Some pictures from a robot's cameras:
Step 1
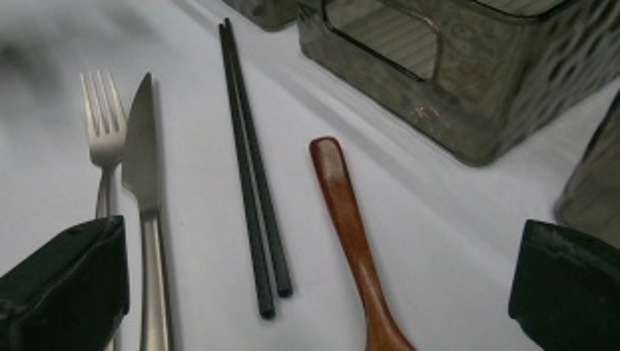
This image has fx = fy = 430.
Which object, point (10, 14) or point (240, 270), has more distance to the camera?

Point (10, 14) is more distant.

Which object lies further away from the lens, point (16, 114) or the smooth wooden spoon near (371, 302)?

Point (16, 114) is more distant.

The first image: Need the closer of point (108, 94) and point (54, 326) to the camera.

Point (54, 326) is closer to the camera.

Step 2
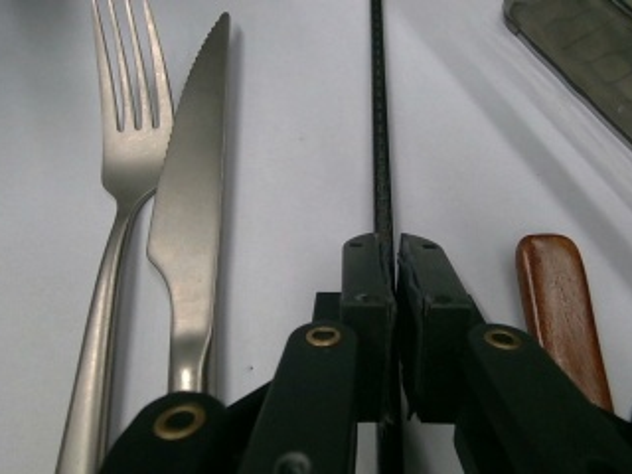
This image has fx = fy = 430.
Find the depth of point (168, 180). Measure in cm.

Its depth is about 13.4 cm.

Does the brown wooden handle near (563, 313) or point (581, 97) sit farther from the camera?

The farther one is point (581, 97).

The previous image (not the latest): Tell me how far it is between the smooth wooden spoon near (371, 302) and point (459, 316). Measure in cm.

I'd say 3.4 cm.

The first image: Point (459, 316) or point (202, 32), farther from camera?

My answer is point (202, 32).

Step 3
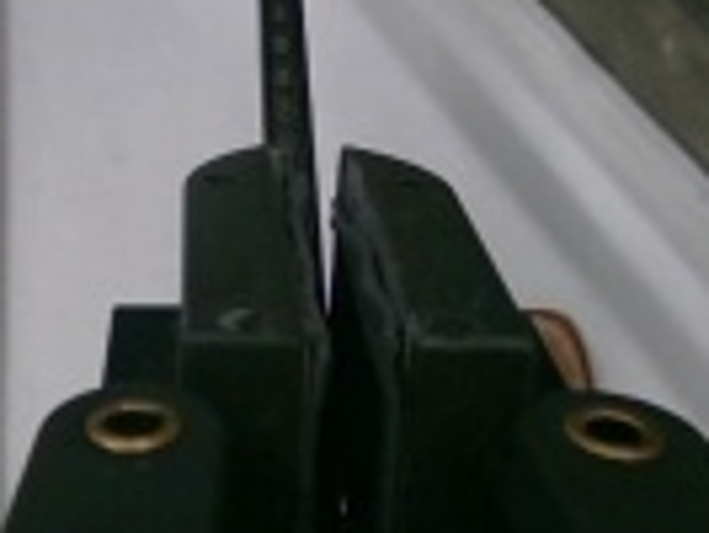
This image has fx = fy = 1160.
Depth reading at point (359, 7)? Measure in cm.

Point (359, 7) sits about 23.3 cm away.

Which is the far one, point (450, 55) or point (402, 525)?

It's point (450, 55).

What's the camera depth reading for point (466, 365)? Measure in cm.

Its depth is about 7.2 cm.

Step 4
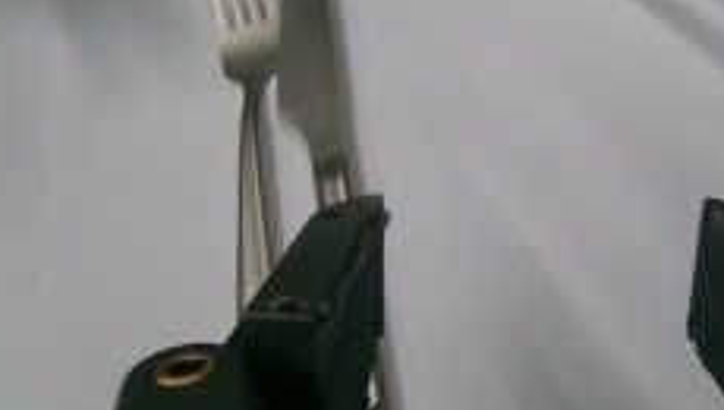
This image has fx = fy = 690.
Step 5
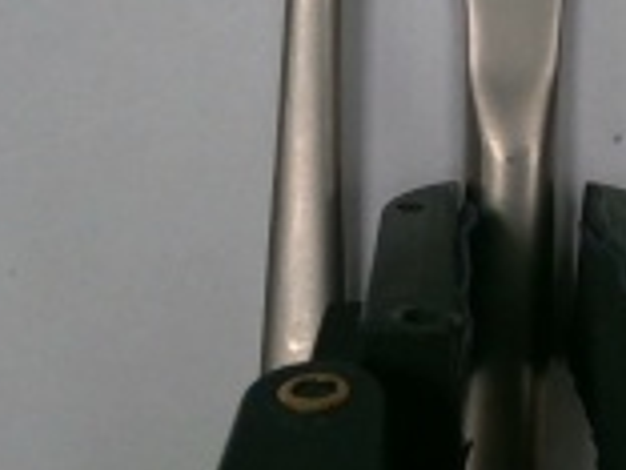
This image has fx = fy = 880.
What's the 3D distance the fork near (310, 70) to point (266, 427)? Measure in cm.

It's about 5.5 cm.

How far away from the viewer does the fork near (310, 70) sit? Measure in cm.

10.8 cm, roughly.

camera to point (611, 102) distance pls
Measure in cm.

Close to 10.3 cm.

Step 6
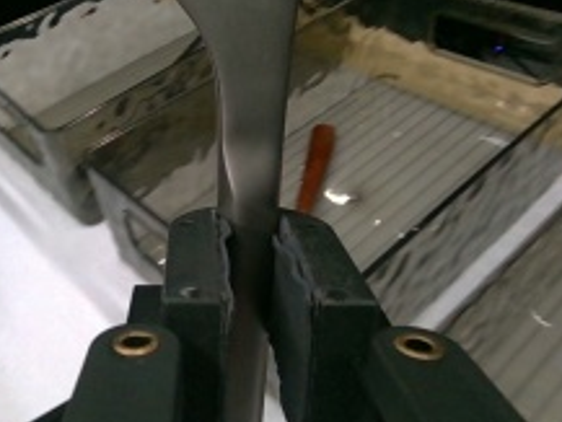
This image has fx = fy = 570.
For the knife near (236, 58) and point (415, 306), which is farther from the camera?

Point (415, 306) is deeper.

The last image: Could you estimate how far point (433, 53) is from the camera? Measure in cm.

Close to 41.0 cm.

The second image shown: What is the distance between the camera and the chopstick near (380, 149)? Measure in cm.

Close to 13.4 cm.

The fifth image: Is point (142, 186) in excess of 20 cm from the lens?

Nope

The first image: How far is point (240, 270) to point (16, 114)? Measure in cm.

Close to 20.7 cm.

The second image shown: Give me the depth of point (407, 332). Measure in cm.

Maybe 7.9 cm.

